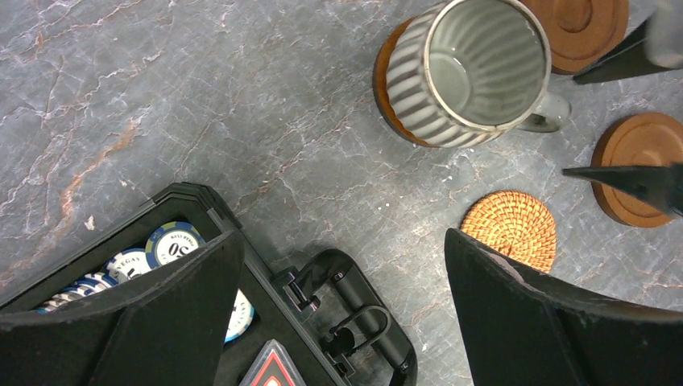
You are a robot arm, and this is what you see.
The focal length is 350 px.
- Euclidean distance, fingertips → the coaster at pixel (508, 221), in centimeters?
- roughly 21.6 cm
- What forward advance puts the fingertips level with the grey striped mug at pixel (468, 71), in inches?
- Estimated 7.0 in.
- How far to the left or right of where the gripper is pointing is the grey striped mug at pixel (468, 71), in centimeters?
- Should be 10.3 cm right.
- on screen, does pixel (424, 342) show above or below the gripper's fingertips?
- Pixel (424, 342) appears below the gripper's fingertips in the camera image.
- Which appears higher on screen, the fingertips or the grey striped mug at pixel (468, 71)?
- In the picture, the grey striped mug at pixel (468, 71) appears higher than the fingertips.
